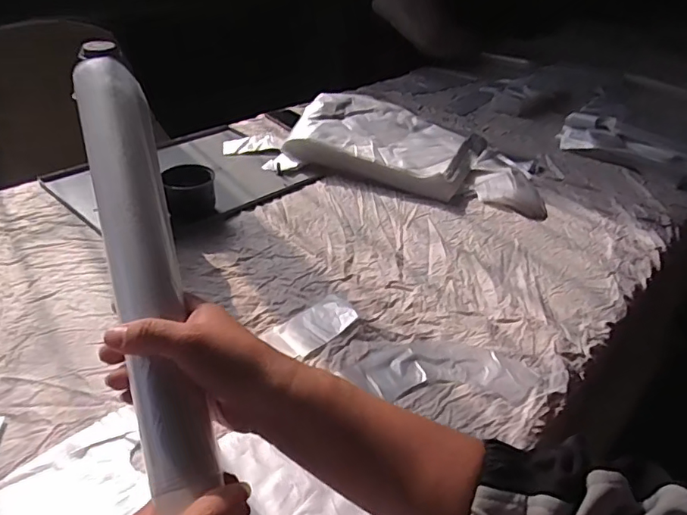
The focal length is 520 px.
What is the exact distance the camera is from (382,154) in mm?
1018

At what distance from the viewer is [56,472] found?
49.5cm

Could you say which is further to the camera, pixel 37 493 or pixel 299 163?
pixel 299 163

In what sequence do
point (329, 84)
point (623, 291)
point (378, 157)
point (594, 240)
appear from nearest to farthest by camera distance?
point (623, 291) < point (594, 240) < point (378, 157) < point (329, 84)

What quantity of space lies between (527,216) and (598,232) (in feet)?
0.394

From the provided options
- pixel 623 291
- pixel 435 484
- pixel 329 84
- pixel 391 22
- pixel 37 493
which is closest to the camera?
pixel 435 484

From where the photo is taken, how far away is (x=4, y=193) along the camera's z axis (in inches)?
36.34

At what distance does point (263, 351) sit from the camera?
0.310 metres

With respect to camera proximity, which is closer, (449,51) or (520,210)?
(520,210)

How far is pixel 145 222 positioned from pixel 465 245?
2.004 ft

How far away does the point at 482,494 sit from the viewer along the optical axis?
0.274 m

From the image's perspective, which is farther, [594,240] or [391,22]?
[391,22]

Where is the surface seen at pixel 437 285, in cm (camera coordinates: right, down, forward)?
(13.9, 4.2, 76.8)

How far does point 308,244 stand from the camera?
0.843 m

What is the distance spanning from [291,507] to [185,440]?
0.753 feet

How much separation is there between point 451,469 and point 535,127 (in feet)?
4.050

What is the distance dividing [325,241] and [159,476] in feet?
1.935

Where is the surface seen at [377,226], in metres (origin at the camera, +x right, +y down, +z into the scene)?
(0.059, -0.053, 0.897)

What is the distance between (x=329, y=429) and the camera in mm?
293

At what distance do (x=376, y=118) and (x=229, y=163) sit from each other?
326 mm

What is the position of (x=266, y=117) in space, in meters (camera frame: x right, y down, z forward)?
(-0.190, -0.347, 1.287)

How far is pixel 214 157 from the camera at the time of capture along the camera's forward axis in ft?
3.560

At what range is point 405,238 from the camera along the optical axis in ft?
2.852
